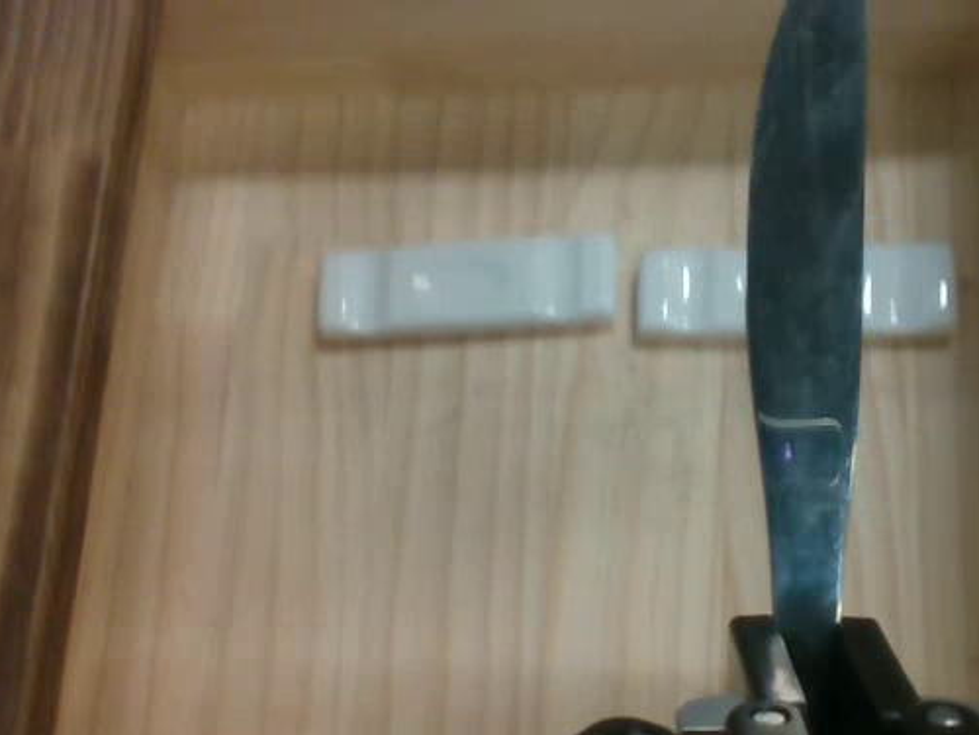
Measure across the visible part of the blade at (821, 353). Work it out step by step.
Actual span ~ 1.5 cm
Edges: (750, 352), (860, 355)
Span in the image = sqrt((860 - 750)**2 + (355 - 352)**2) = 110 px
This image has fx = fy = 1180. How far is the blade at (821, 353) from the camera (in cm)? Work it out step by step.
Depth = focal length * actual span / span in the image = 1180 * 1.5 / 110 = 16.1 cm
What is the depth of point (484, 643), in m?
0.418
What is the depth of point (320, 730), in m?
0.417
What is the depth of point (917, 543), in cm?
40.8
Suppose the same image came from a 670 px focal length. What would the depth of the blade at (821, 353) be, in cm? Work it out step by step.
Depth = focal length * actual span / span in the image = 670 * 1.5 / 110 = 9.1 cm
